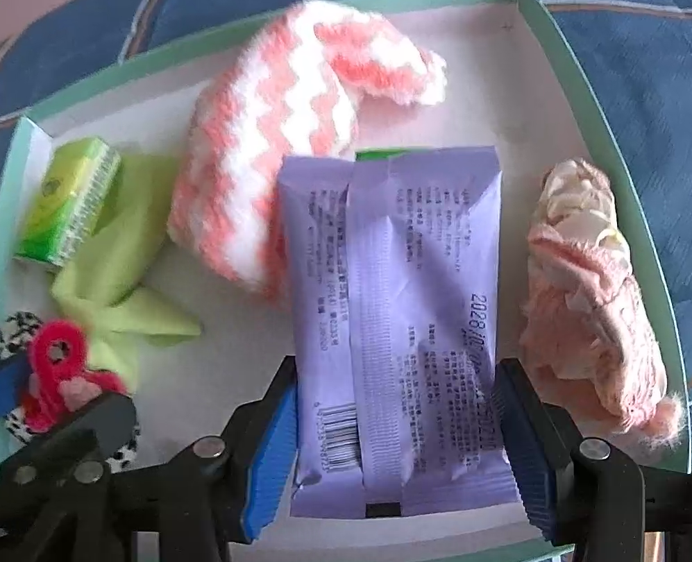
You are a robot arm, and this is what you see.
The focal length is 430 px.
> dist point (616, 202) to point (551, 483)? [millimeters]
around 107 mm
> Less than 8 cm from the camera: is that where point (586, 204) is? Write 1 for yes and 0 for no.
0
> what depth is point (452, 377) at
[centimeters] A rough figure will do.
around 10 cm
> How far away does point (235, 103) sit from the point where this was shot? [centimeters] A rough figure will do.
around 12 cm
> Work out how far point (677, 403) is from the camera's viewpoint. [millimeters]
around 97 mm
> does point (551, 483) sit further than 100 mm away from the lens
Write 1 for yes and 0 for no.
0
